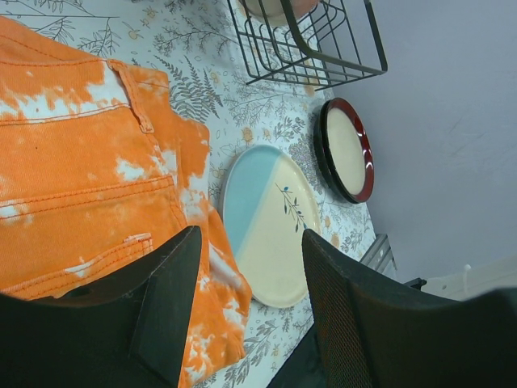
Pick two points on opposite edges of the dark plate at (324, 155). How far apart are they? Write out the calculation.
Physical span: about 19.0 cm
Edges: (330, 100), (355, 203)
Span in pixels = sqrt((355 - 330)^2 + (203 - 100)^2) = 106 px
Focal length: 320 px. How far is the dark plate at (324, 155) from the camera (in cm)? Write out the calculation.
Depth = focal length * physical span / span in pixels = 320 * 19.0 / 106 = 57.4 cm
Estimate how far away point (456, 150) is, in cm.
60.6
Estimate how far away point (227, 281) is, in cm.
30.7
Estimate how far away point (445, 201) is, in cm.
64.4
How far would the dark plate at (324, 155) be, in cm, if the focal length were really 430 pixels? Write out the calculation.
Depth = focal length * physical span / span in pixels = 430 * 19.0 / 106 = 77.1 cm
